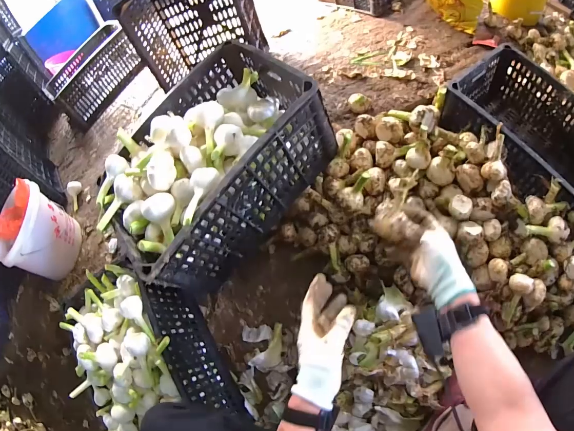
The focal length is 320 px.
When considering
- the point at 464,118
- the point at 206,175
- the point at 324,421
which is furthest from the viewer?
the point at 464,118

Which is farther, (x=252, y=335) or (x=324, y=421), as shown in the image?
(x=252, y=335)

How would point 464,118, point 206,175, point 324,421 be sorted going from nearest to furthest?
point 324,421
point 206,175
point 464,118

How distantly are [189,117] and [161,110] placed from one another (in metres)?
0.085

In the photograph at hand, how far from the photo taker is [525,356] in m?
0.513

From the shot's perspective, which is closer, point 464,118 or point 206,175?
point 206,175

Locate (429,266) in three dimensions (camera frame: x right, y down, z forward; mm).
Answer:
(200, 74, 413)

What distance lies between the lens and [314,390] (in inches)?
13.83

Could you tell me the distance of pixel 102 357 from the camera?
1.679 feet

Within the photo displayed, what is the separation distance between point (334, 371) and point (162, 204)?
1.228 feet

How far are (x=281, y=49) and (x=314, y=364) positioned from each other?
3.020 ft

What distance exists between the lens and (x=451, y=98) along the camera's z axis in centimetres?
60.6

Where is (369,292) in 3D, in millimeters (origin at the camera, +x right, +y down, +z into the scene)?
(179, 171, 668)

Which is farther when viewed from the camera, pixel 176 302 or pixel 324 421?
pixel 176 302

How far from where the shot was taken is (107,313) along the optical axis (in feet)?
1.858

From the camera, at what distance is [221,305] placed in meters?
0.773

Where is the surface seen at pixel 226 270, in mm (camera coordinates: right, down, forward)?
(-136, 119, 682)

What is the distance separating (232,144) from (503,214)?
0.547 metres

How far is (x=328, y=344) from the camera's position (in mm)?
361

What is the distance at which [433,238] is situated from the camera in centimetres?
42.8

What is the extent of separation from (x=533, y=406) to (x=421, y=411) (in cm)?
36.1

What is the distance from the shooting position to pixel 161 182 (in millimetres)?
527

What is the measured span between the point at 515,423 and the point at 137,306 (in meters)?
0.643
